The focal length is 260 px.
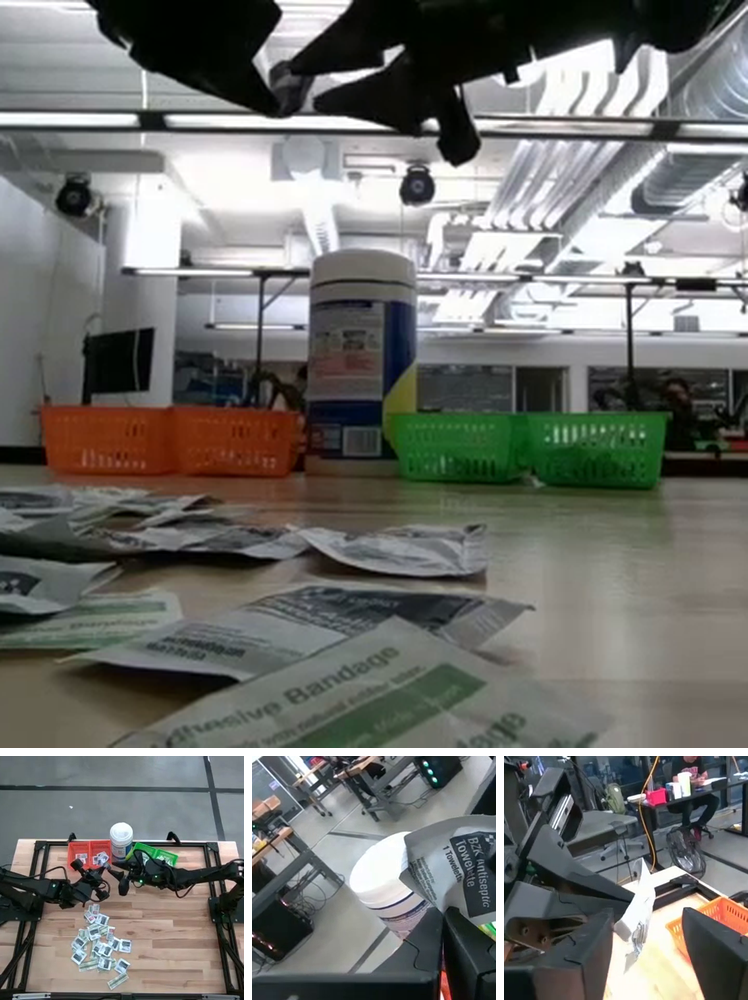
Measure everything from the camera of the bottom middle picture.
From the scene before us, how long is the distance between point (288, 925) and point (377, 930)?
106.7 cm

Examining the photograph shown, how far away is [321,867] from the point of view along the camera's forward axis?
10.203ft

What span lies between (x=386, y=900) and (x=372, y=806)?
3.756m

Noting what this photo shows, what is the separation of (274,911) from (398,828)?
5.549 feet

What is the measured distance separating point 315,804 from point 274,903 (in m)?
3.657

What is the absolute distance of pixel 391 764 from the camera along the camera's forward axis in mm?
3619

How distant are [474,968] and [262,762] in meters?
6.009

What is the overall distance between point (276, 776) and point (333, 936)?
13.414ft

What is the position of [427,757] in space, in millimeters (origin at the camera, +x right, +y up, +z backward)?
(689, 1545, -3253)

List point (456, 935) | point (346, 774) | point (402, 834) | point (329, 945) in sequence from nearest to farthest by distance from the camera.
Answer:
1. point (456, 935)
2. point (402, 834)
3. point (329, 945)
4. point (346, 774)

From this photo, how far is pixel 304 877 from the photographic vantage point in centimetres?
316.1

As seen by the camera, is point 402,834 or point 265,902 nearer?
point 402,834

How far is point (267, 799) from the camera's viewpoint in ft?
17.660

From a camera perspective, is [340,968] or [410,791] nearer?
[340,968]

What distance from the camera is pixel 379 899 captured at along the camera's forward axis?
29.9 cm

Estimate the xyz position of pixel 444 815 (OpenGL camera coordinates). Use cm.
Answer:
(78.1, 68.5, -278.8)

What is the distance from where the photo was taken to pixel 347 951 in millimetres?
2179

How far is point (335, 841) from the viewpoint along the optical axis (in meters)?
4.555

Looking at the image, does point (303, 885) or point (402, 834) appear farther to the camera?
point (303, 885)

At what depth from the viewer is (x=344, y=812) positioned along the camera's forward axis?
212.47 inches

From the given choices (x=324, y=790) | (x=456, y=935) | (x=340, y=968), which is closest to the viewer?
(x=456, y=935)

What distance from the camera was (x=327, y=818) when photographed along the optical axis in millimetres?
5770

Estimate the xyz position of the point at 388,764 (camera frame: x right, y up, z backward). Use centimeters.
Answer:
(21.1, 158.1, -364.5)
